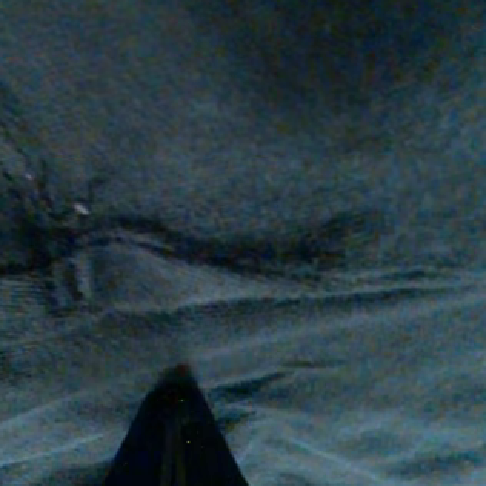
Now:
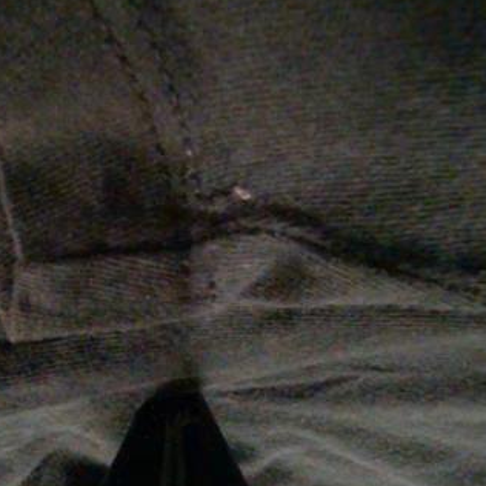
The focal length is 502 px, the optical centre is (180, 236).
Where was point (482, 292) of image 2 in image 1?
[322, 279]
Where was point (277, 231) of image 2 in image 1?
[125, 239]
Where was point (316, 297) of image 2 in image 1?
[173, 298]
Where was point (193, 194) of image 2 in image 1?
[45, 213]
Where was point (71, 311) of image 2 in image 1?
out of view
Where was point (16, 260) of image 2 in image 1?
out of view
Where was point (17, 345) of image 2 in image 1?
out of view
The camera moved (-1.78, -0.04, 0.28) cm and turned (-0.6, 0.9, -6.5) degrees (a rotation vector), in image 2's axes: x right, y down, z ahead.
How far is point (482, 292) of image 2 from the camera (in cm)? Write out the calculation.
In image 1: (322, 279)
Lens distortion: small
Without the rotation = (322, 279) rotated by (0.6, -0.9, 6.5) degrees = (308, 289)
Disparity in x = 308 - 482 = -174 px
Pixels from centre = 308 - 180 = 128 px
Depth = (focal length * move right - pixels from centre * move ahead) / disparity = (502 * (-1.78) - 128 * 0.28) / (-174) = (-893.56 - 35.84) / (-174) = -929.4 / (-174) = 5.3 cm
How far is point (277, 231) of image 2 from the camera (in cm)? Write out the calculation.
In image 1: (125, 239)
Lens distortion: small
Without the rotation = (125, 239) rotated by (0.6, -0.9, 6.5) degrees = (117, 227)
Disparity in x = 117 - 277 = -160 px
Pixels from centre = 117 - 180 = -63 px
Depth = (focal length * move right - pixels from centre * move ahead) / disparity = (502 * (-1.78) - (-63) * 0.28) / (-160) = (-893.56 - (-17.64)) / (-160) = -875.92 / (-160) = 5.5 cm
